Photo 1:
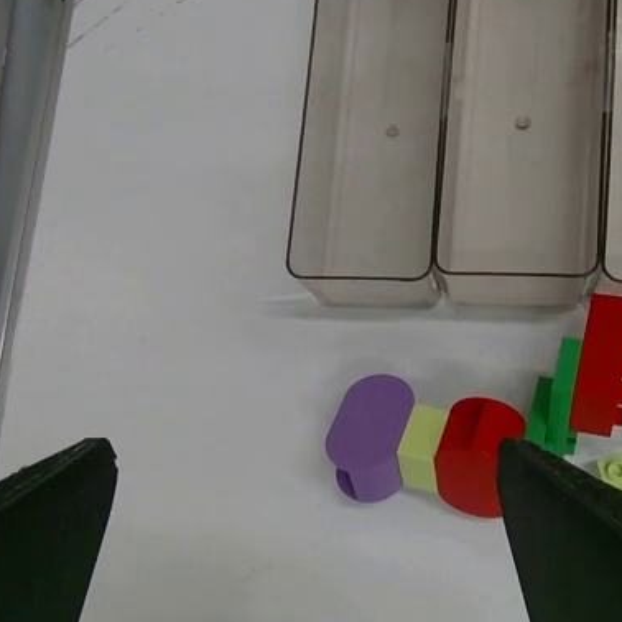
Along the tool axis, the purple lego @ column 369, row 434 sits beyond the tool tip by 11 centimeters.
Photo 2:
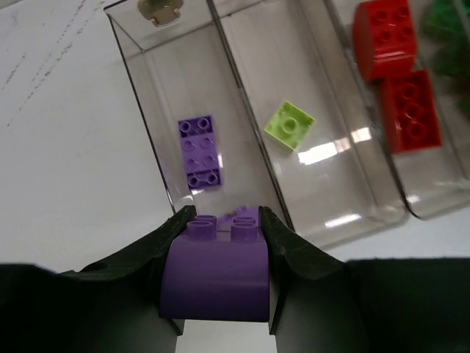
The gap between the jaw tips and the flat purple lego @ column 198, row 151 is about 11 centimeters.
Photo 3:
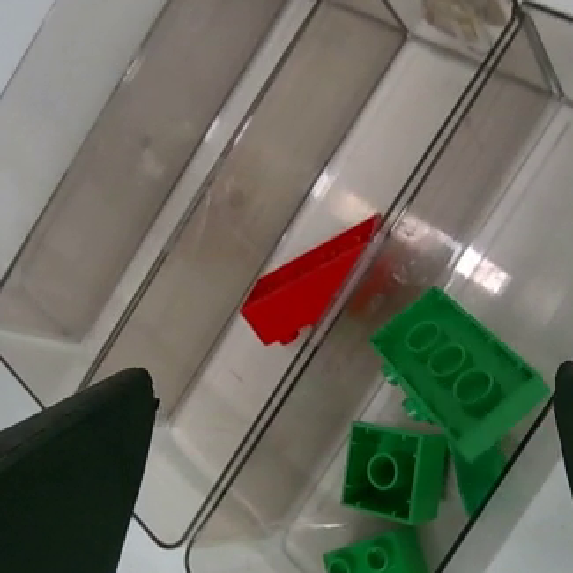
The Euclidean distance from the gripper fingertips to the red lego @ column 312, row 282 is 13 centimeters.
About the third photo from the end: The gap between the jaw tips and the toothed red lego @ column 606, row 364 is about 20 centimeters.
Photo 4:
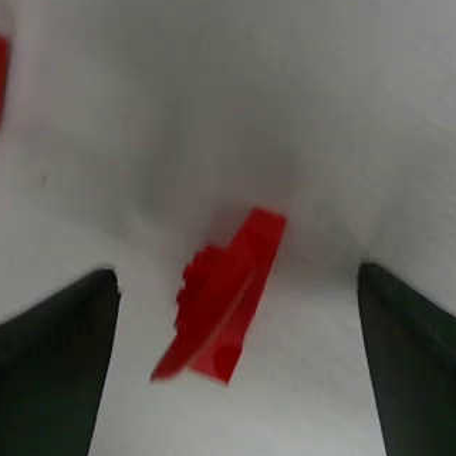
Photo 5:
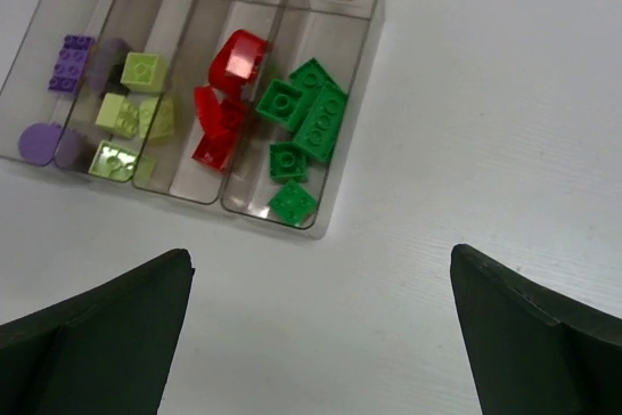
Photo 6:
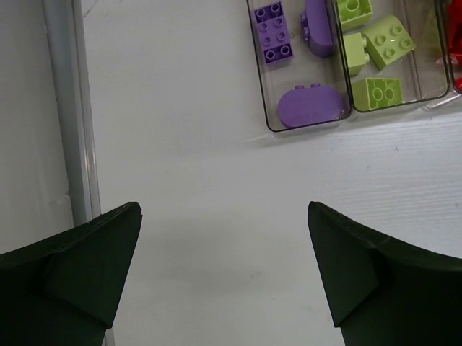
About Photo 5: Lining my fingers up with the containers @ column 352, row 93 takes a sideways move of 2 centimeters right.
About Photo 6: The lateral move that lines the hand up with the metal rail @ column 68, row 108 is 26 centimeters left.
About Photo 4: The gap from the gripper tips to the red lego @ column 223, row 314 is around 2 centimeters.
